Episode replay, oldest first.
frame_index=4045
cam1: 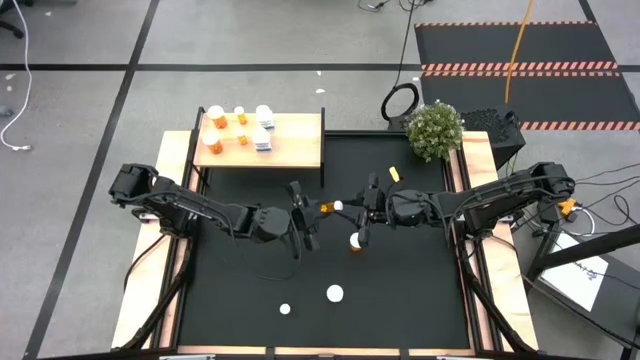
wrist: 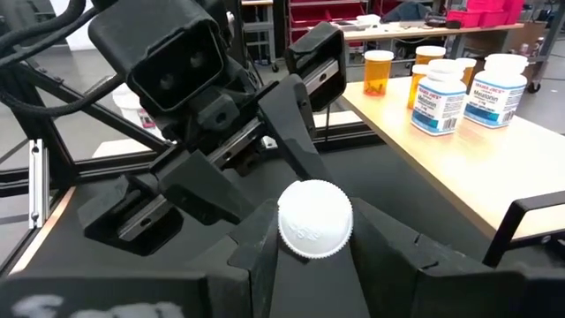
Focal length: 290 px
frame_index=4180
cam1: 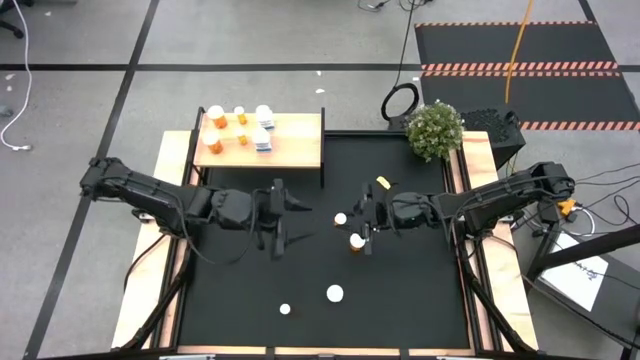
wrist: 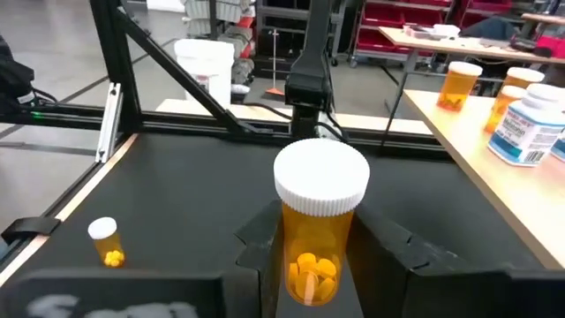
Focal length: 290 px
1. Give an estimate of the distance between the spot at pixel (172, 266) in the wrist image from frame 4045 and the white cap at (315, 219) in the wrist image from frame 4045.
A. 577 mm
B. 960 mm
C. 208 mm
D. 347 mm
D
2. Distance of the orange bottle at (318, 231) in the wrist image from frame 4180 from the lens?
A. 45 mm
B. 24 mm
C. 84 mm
C
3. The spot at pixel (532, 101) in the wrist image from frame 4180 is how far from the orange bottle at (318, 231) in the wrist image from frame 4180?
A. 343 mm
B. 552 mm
A
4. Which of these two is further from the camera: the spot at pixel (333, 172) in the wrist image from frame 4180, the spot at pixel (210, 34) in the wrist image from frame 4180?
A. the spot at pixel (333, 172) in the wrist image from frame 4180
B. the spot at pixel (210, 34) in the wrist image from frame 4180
B
